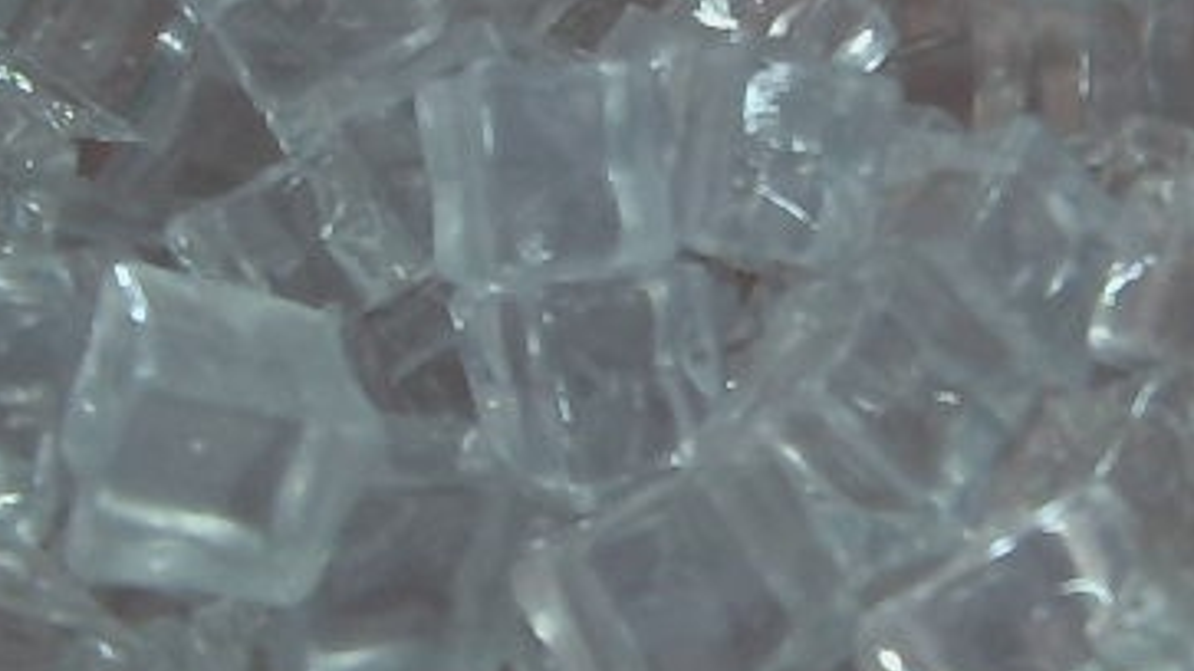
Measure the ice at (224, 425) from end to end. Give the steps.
Real span: about 2.7 cm
Opposite edges: (189, 590), (253, 291)
Span in the image = sqrt((253 - 189)^2 + (590 - 291)^2) = 306 px
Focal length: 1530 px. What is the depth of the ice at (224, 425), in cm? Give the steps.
Depth = focal length * real span / span in the image = 1530 * 2.7 / 306 = 13.5 cm
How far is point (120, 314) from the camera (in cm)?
13.2
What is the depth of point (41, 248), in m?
0.163
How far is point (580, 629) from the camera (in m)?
0.131
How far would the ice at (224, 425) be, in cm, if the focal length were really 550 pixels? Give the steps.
Depth = focal length * real span / span in the image = 550 * 2.7 / 306 = 4.9 cm
